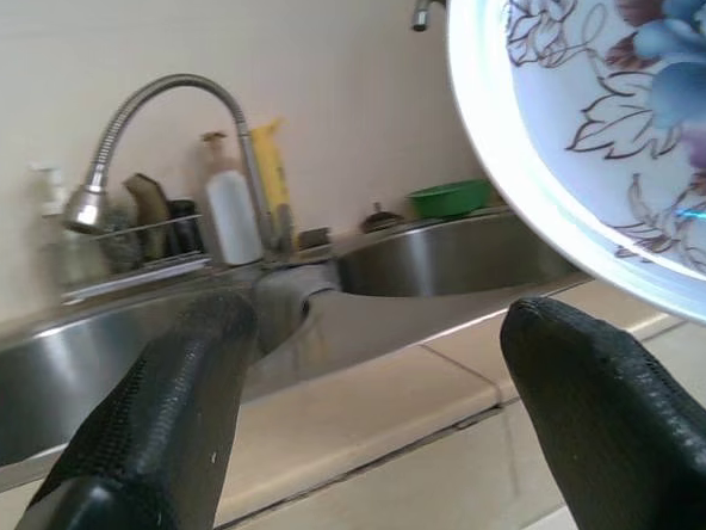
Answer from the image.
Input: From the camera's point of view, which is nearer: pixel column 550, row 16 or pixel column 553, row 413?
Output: pixel column 553, row 413
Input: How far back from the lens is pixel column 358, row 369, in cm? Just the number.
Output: 28.0
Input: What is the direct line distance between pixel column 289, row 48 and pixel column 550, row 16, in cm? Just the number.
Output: 69.7
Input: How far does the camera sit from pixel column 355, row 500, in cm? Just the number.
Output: 20.7
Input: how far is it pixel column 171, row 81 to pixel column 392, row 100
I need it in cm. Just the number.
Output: 41.9
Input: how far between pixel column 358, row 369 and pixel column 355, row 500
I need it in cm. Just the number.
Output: 8.3
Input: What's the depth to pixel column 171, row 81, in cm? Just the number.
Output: 54.7
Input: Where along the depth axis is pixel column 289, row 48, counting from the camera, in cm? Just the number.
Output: 79.0
